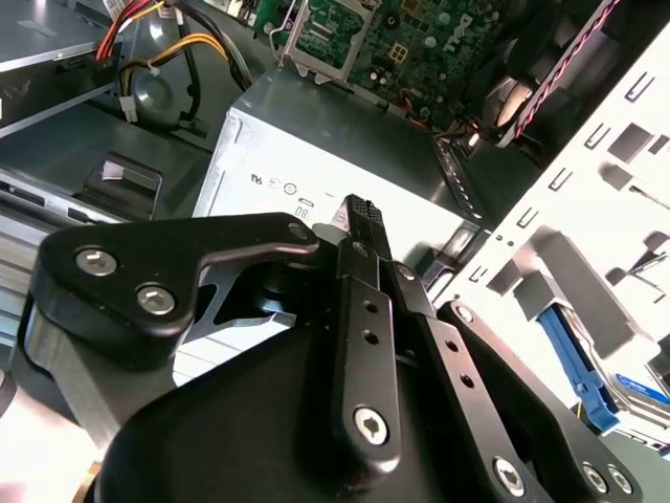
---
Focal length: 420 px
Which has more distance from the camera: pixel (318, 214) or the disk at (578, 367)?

The disk at (578, 367)

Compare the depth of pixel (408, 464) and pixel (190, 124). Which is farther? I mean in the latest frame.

Pixel (190, 124)

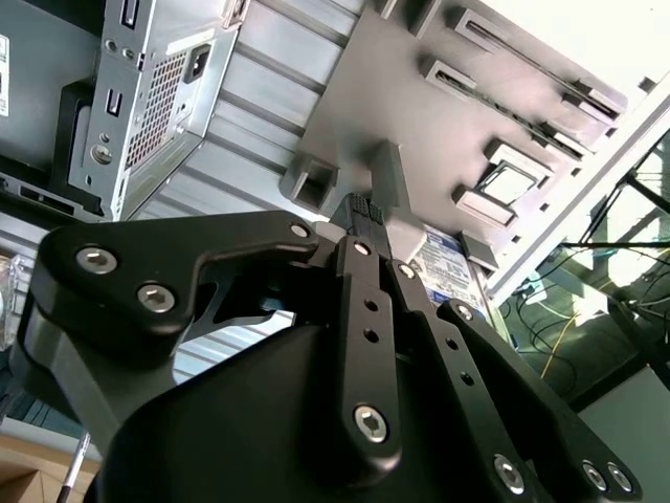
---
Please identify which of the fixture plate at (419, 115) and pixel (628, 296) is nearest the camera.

The fixture plate at (419, 115)

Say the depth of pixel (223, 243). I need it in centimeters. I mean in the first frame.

Approx. 9.5 centimetres

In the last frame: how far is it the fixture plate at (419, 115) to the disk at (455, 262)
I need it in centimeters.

Approx. 12.6 centimetres

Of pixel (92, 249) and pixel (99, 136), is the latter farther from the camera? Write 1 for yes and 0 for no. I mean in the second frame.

1

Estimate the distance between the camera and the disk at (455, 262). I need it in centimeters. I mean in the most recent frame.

Approx. 35.4 centimetres

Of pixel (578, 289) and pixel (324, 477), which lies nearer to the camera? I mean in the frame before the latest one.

Pixel (324, 477)

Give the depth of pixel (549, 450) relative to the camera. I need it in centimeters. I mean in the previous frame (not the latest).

Approx. 8.4 centimetres

